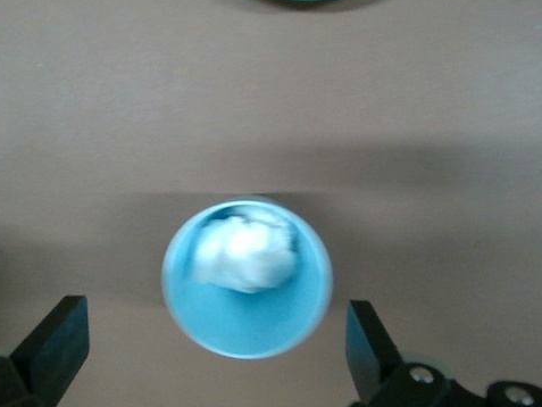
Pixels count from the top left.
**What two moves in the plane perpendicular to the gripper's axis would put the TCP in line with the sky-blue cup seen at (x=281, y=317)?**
Right by 2.9 centimeters, then down by 2.8 centimeters

